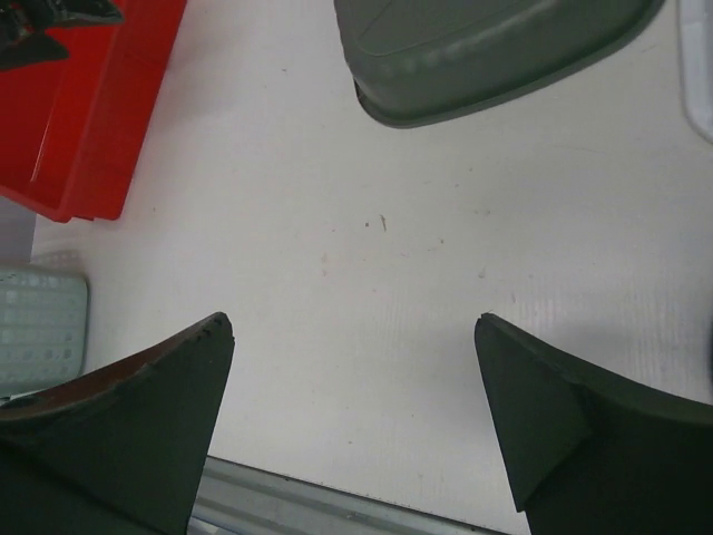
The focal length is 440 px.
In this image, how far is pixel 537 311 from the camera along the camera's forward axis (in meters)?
0.314

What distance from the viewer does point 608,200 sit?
0.988 ft

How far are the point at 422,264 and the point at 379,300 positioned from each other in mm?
49

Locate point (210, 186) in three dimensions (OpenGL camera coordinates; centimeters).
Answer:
(-17.0, 9.6, -49.6)

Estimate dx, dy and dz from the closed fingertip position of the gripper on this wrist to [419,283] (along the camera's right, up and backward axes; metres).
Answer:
(0.052, 0.007, -0.211)

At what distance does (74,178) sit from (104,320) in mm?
183

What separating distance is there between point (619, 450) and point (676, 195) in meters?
0.283

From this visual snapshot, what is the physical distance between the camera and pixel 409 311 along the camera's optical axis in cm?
36.1

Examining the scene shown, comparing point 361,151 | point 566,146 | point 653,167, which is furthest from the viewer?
point 361,151

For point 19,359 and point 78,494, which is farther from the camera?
point 19,359

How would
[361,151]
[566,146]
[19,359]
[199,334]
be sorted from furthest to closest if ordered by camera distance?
[19,359], [361,151], [566,146], [199,334]

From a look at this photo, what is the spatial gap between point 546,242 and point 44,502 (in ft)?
1.045

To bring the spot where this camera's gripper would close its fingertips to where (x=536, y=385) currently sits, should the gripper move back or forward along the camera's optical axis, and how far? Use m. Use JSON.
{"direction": "back", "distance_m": 0.049}

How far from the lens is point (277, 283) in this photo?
431mm

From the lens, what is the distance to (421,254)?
363 mm

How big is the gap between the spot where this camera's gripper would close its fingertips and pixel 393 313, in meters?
0.221

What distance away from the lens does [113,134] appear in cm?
52.7

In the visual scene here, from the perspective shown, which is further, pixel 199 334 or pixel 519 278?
pixel 519 278

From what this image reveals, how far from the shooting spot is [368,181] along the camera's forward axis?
39.6 cm

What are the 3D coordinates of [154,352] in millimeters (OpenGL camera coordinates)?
(-49, -20, -104)

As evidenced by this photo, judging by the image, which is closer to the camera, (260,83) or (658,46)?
(658,46)

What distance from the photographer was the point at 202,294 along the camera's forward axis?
1.575 feet

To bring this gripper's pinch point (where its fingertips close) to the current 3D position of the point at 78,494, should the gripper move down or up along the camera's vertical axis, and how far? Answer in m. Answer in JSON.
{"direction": "down", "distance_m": 0.018}

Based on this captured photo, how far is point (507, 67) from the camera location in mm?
318

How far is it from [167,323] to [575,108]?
1.513ft

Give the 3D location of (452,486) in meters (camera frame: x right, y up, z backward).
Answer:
(0.072, -0.164, -0.328)

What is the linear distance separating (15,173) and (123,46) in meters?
0.328
